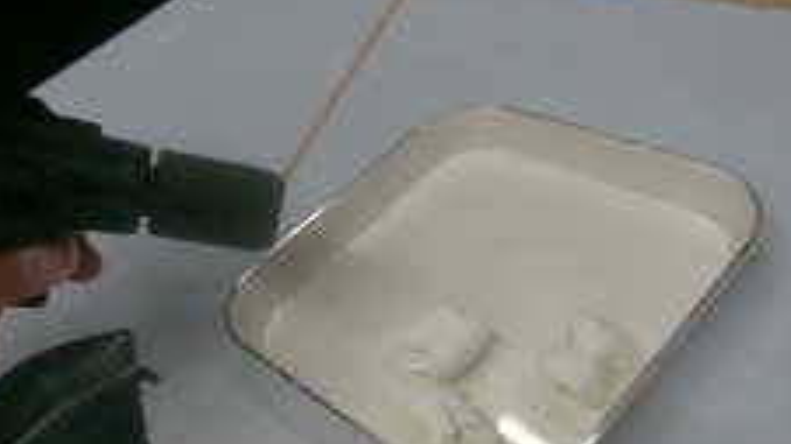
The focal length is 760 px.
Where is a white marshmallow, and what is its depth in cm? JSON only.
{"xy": [579, 365], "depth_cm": 22.9}
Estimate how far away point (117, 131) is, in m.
0.439
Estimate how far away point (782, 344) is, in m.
0.231
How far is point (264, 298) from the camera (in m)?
0.292
